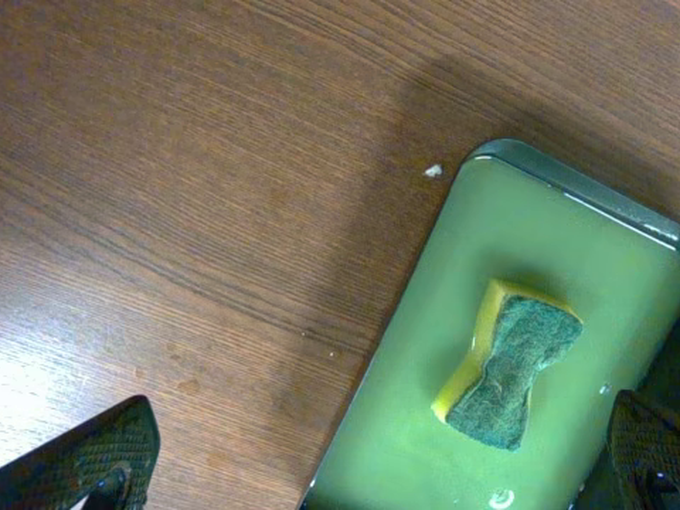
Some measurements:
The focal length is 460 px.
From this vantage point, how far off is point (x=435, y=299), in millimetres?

277 millimetres

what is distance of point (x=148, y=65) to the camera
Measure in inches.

10.3 inches

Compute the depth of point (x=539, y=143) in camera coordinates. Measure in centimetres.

26.2 centimetres

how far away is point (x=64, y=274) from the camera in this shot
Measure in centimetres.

28.2 centimetres

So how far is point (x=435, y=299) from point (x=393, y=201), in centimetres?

6.5 centimetres

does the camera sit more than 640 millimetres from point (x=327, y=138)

no

